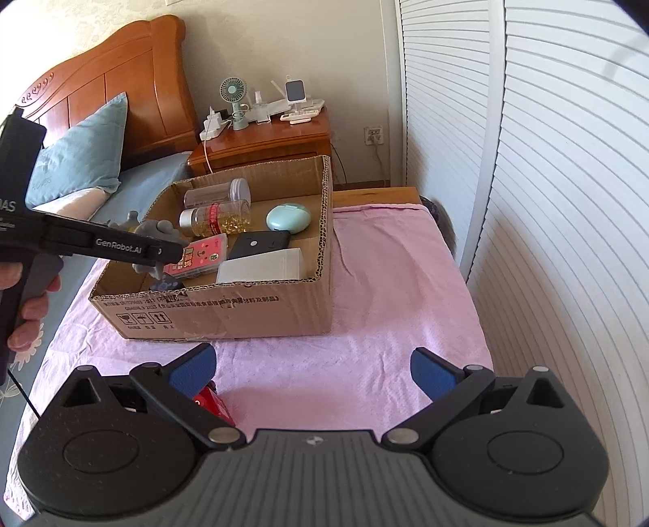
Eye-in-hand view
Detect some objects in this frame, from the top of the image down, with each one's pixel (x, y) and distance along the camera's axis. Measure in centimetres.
- green desk fan: [233, 90], 92.5 cm
- white power strip: [214, 125], 98.1 cm
- wooden nightstand: [277, 140], 86.7 cm
- blue pillow: [89, 155], 80.3 cm
- clear plastic jar: [238, 189], 39.5 cm
- clear plastic jar: [227, 217], 36.6 cm
- gray plush toy: [164, 230], 25.1 cm
- red card pack: [200, 257], 35.0 cm
- white box: [288, 264], 27.6 cm
- cardboard box: [205, 309], 25.6 cm
- red object: [208, 399], 20.9 cm

